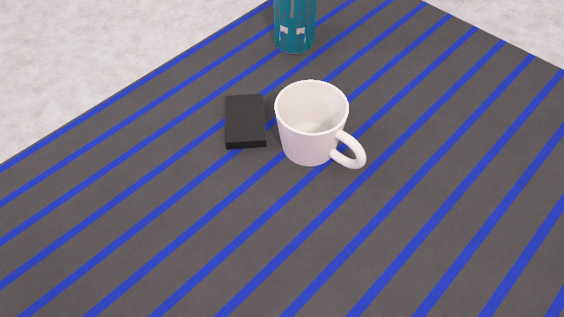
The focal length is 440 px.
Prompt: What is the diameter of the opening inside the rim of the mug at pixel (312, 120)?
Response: 2.7 in

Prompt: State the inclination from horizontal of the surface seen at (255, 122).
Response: 0°

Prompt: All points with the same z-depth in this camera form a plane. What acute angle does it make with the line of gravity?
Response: 54°

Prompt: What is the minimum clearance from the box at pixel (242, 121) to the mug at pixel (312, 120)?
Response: 0.6 in

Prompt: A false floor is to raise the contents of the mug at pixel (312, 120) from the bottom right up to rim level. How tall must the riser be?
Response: 2.3 in

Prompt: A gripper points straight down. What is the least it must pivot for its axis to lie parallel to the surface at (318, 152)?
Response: 7°

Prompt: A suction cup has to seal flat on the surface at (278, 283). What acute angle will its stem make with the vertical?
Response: 0°

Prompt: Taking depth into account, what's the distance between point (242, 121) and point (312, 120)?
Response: 3.1 in

